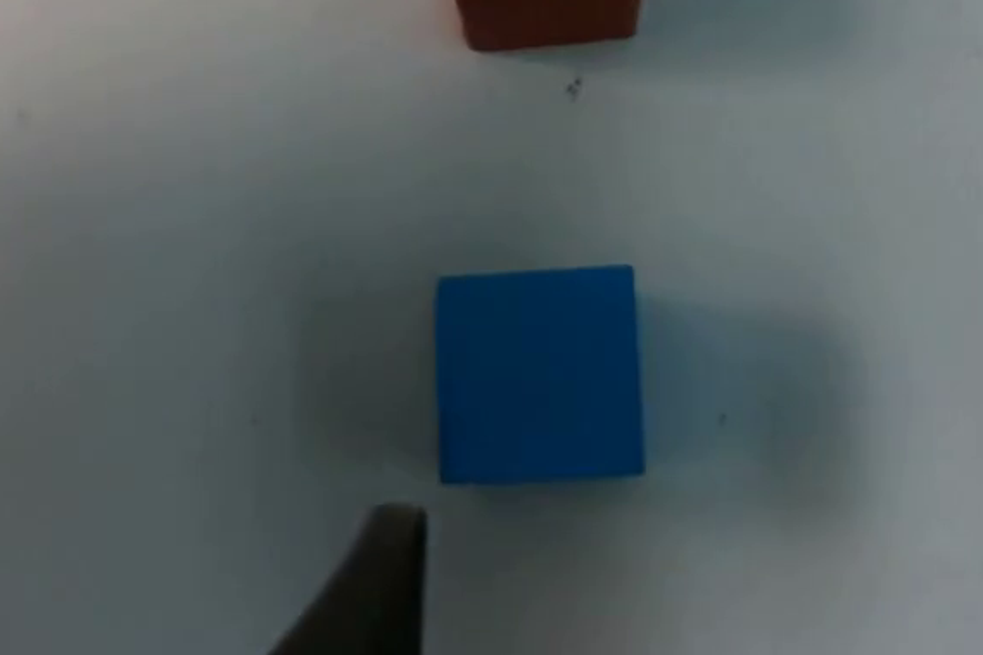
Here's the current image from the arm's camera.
(1) Edge to edge, how wide is the blue cube located at (x=538, y=348)?
A) 9mm
B) 48mm
C) 15mm
D) 27mm
Solution: B)
(2) what is distance of the blue cube located at (x=538, y=348) to the camera
A) 94mm
B) 153mm
C) 251mm
Solution: C)
